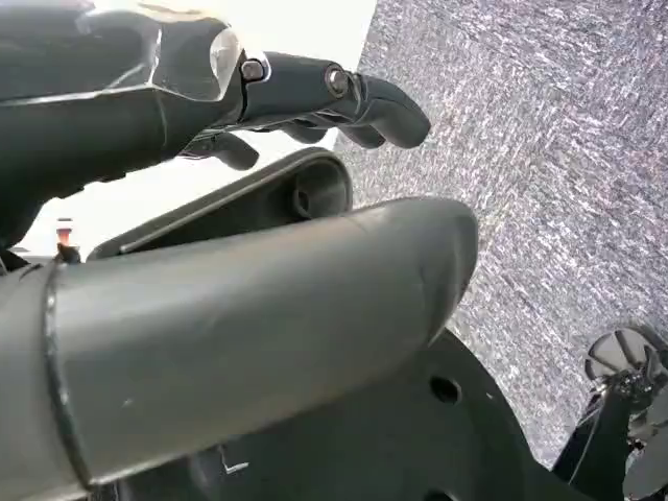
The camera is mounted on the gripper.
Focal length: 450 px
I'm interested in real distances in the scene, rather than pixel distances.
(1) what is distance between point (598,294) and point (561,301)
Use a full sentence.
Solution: The actual distance between point (598,294) and point (561,301) is close to 53 mm.
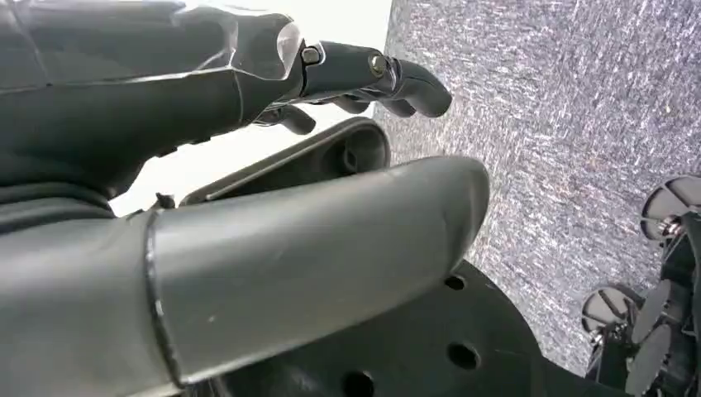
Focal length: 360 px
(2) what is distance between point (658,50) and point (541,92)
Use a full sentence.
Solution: The actual distance between point (658,50) and point (541,92) is close to 156 mm.
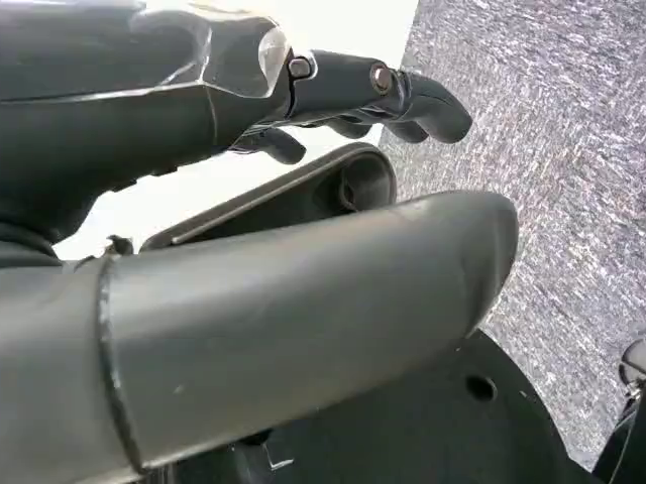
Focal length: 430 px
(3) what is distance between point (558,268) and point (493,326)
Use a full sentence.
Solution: The actual distance between point (558,268) and point (493,326) is close to 184 mm.
